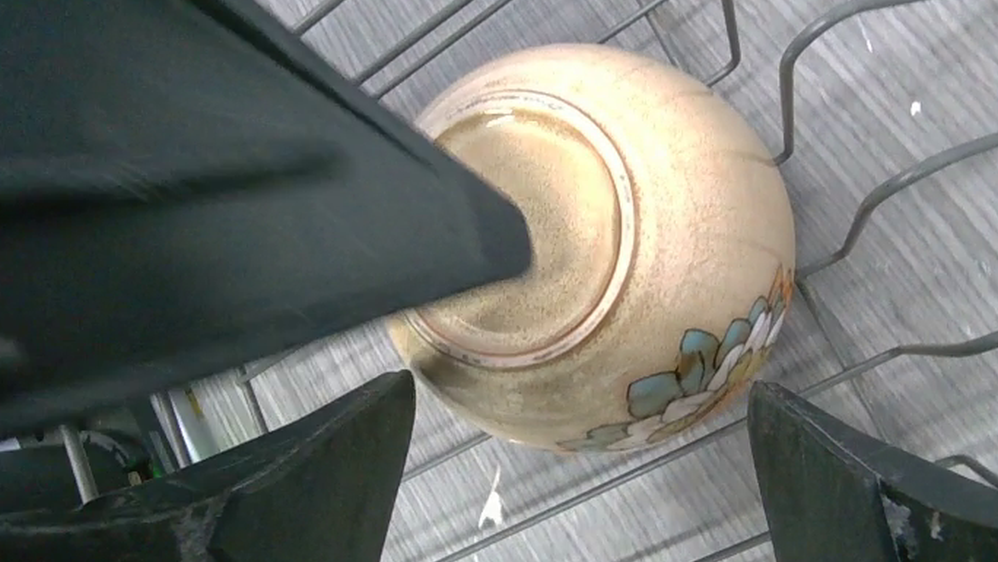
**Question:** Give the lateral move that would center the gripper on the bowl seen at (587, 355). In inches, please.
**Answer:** 0.1 in to the right.

